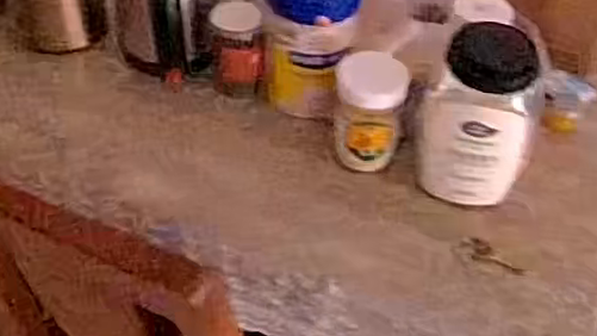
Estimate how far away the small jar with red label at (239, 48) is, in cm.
109.7
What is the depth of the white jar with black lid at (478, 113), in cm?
95.0
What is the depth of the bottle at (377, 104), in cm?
99.1
